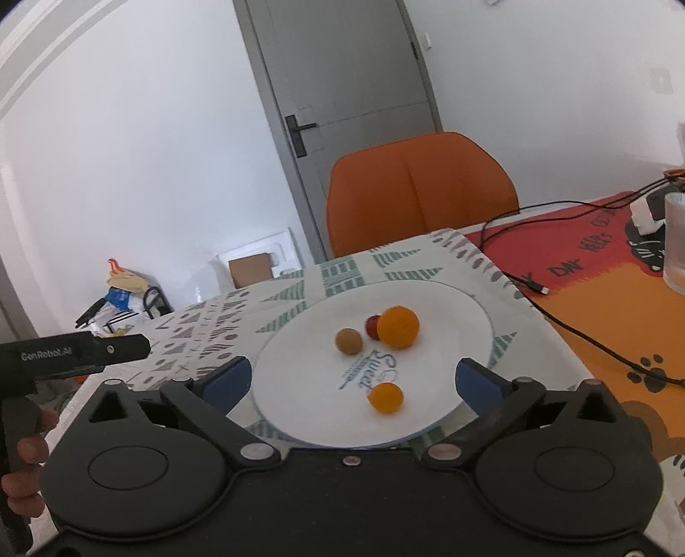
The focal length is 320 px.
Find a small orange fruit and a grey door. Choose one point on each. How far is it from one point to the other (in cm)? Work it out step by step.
Small orange fruit: pixel (385, 398), depth ~ 22.5 cm
Grey door: pixel (342, 94), depth ~ 145.8 cm
Offset across the image ~ 106.9 cm
Depth offset = 145.8 - 22.5 = 123.3 cm
Distance = sqrt(offset across the image**2 + depth offset**2) = sqrt(106.9**2 + 123.3**2) = 163.2 cm
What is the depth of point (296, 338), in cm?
31.9
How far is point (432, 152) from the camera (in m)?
0.755
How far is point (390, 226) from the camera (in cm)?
75.3
